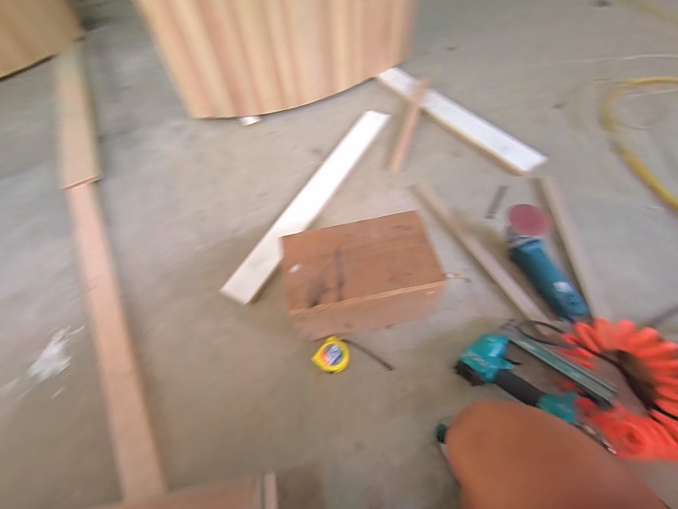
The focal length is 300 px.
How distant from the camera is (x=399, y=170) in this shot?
101.0 cm

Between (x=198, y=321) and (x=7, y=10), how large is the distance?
6.989 feet

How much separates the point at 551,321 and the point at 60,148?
69.63 inches

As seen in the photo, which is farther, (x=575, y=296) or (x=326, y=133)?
(x=326, y=133)

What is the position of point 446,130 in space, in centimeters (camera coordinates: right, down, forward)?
(40.3, -46.8, 115.0)

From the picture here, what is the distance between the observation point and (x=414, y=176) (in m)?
0.990

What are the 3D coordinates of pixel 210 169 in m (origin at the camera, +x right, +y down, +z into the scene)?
(-0.466, -0.307, 1.098)

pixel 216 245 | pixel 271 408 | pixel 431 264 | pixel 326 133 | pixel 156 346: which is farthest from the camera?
pixel 326 133

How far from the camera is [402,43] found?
4.544 ft

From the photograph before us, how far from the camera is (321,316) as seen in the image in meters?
0.589

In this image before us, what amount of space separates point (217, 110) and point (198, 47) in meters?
0.226

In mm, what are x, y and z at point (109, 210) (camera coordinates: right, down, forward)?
(-767, -148, 1009)

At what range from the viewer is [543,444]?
0.205 metres

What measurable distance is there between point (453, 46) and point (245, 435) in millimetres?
1760

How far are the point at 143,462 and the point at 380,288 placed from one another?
1.896 feet

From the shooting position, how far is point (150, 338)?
731 millimetres

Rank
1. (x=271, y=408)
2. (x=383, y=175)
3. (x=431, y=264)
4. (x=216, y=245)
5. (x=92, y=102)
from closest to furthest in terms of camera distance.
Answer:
(x=431, y=264) < (x=271, y=408) < (x=216, y=245) < (x=383, y=175) < (x=92, y=102)

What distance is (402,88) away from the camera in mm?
1320

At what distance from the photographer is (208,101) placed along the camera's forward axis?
3.897 ft

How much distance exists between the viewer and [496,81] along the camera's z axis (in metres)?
1.346

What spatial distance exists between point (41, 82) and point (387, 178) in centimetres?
193.0

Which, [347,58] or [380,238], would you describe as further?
[347,58]

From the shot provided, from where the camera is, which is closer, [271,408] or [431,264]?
[431,264]
